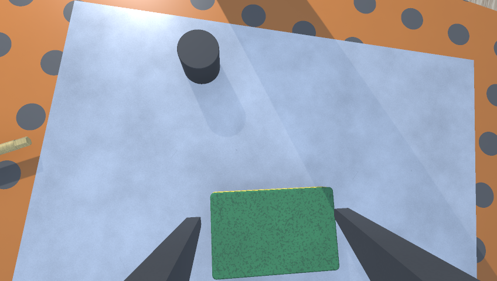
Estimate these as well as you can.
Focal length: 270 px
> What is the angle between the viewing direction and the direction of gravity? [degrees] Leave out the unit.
9
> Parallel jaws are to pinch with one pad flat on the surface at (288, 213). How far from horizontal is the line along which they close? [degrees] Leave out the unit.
90
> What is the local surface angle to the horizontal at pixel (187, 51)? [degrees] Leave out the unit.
0
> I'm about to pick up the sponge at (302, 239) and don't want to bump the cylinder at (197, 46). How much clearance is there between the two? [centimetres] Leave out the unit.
11.0
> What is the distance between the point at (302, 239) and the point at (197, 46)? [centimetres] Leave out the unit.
19.7
